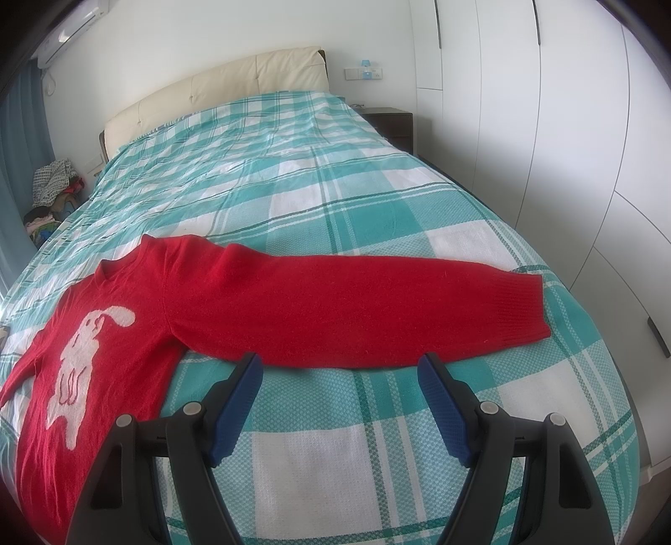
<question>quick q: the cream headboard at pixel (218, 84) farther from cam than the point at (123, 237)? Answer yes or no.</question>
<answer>yes</answer>
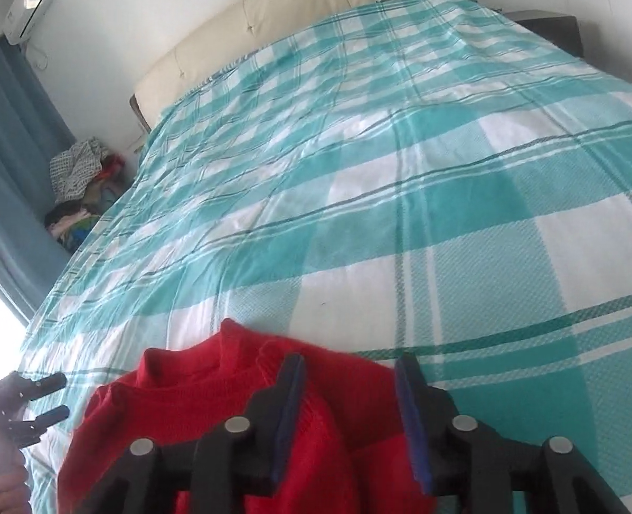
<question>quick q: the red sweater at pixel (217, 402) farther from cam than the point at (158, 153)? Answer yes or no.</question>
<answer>no</answer>
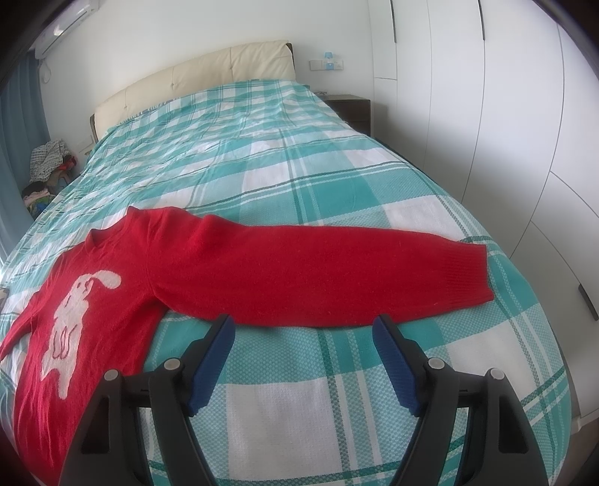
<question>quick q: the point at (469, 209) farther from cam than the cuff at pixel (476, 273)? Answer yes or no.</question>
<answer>yes</answer>
